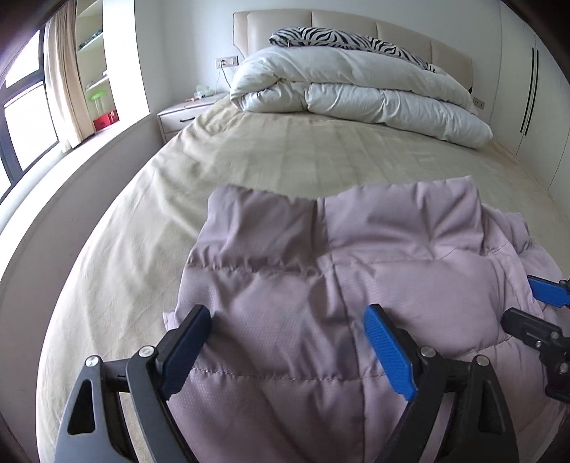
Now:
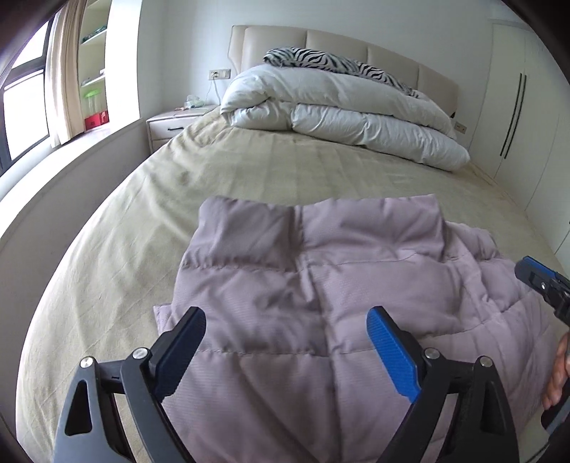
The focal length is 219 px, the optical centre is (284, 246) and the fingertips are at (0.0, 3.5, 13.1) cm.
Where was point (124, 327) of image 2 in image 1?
[135, 336]
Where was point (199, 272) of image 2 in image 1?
[207, 272]
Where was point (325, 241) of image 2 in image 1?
[352, 239]
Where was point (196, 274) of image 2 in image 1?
[204, 274]
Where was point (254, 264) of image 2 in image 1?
[272, 267]
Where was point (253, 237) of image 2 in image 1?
[271, 235]
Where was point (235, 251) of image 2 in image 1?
[250, 252]
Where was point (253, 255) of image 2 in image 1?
[271, 257]
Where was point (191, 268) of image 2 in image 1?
[198, 267]
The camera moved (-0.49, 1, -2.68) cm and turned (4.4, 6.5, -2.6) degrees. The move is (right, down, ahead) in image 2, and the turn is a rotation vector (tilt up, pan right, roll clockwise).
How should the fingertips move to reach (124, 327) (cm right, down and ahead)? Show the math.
Match in image 1: (135, 336)
Lens distortion: large, but it mostly cancels out here
Corrected for the turn = (135, 336) rotated by (-4.4, -6.5, 2.6) degrees = (84, 358)
Parallax in x = 84 - 124 = -40 px
Pixels from centre = 84 - 284 = -200 px
Depth = (focal length * move right - pixels from centre * move ahead) / parallax = (219 * (-0.49) - (-200) * (-2.68)) / (-40) = (-107.31 - 536) / (-40) = -643.31 / (-40) = 16.1 cm
Right of the camera: about -15.7 cm
Down from the camera: about 7.9 cm
From the fingertips = (right, down, depth) - fingertips = (-15.7, 7.9, 16.1) - (0.0, 3.5, 13.1) = (-15.7, 4.4, 3.0) cm
Is that point where the fingertips would close? no
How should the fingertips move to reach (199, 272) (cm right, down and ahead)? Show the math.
Match in image 1: (207, 272)
Lens distortion: small
Corrected for the turn = (207, 272) rotated by (-4.4, -6.5, 2.6) degrees = (175, 287)
Parallax in x = 175 - 199 = -24 px
Pixels from centre = 175 - 284 = -109 px
Depth = (focal length * move right - pixels from centre * move ahead) / parallax = (219 * (-0.49) - (-109) * (-2.68)) / (-24) = (-107.31 - 292.12) / (-24) = -399.43 / (-24) = 16.6 cm
Right of the camera: about -6.8 cm
Down from the camera: about 2.1 cm
From the fingertips = (right, down, depth) - fingertips = (-6.8, 2.1, 16.6) - (0.0, 3.5, 13.1) = (-6.8, -1.4, 3.5) cm
Is that point where the fingertips would close? no
